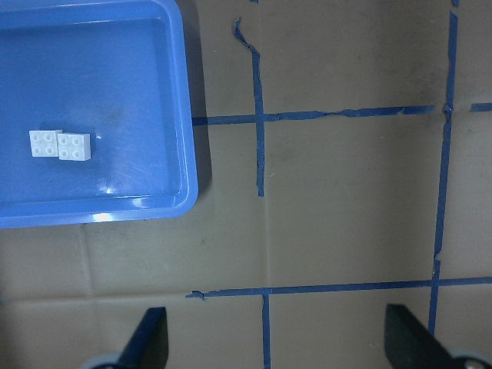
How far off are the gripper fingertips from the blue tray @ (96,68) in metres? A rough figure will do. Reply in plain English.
The distance separating the blue tray from the fingertips is 0.40 meters.
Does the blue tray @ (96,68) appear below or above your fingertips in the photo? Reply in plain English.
In the photo, the blue tray @ (96,68) is above the fingertips.
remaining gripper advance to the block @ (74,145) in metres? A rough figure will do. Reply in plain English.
Along the gripper's pointing direction, the block @ (74,145) lies ahead of the fingertips by 0.29 meters.
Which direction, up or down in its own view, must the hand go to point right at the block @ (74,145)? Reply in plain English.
To point straight at the block @ (74,145), the robot's hand shifts in its camera picture up.
